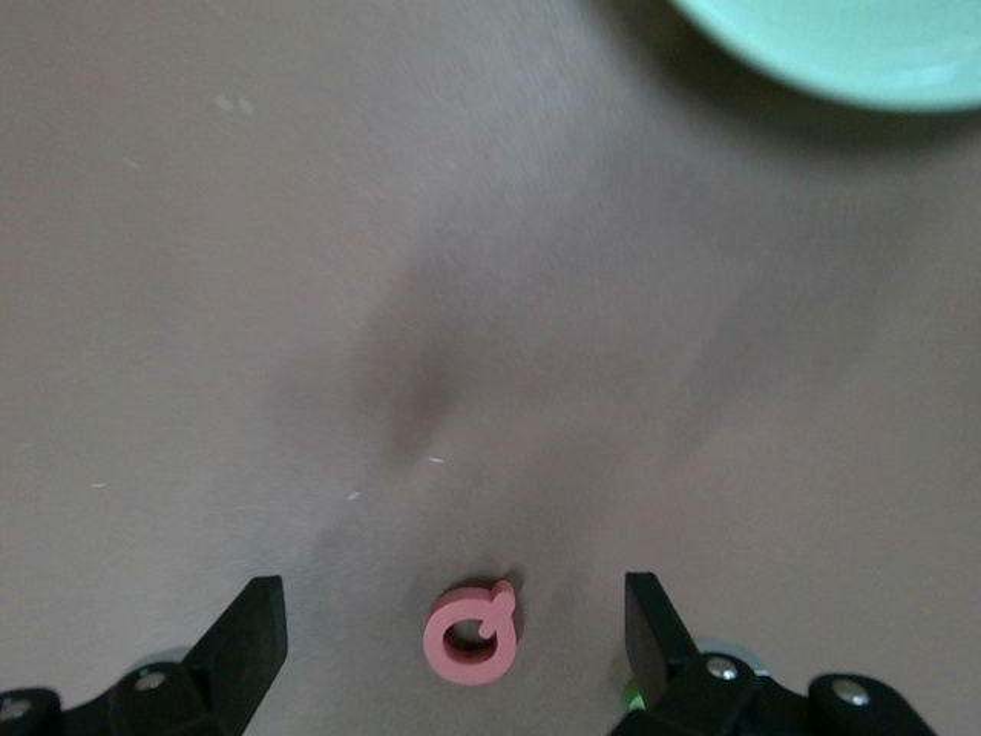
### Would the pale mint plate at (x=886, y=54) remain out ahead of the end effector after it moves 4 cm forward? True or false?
False.

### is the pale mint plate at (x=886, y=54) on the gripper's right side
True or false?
True.

